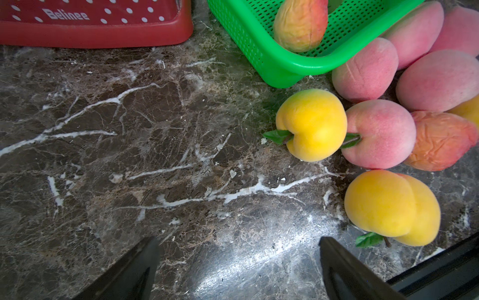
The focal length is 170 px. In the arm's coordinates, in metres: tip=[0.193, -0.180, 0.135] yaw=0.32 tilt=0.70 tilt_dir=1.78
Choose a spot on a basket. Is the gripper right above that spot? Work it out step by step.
Basket: at (298, 70)
Going straight down, the gripper lands at: (228, 213)
Gap right in the image ≈ 0.063 m
Gap up in the image ≈ 0.134 m
Image right, in the arm's axes = (cos(yaw), sin(yaw)) = (cos(0.32), sin(0.32)) = (0.949, 0.315)
Image up, in the arm's axes = (-sin(yaw), cos(yaw)) = (-0.315, 0.949)
Move = gap right × image right + gap up × image up = 0.063 × (0.949, 0.315) + 0.134 × (-0.315, 0.949) = (0.018, 0.147) m
Goal = tip + move = (0.193, -0.180) + (0.018, 0.147) = (0.211, -0.033) m
Length of the move = √(0.018² + 0.147²) = 0.148 m
Lined up (within 0.02 m)? 0.148 ≥ 0.02, so no
